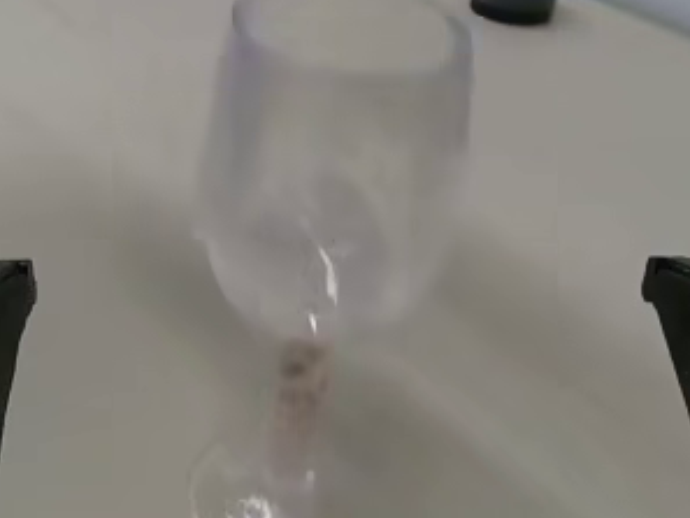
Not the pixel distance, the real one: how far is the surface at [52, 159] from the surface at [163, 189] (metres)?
0.063 m
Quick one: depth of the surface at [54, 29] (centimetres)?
56.7 cm
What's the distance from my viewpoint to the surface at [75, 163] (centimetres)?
44.5 cm
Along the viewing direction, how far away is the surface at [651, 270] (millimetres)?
110 mm
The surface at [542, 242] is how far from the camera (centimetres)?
44.2 cm
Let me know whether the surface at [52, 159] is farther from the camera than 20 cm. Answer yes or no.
Yes
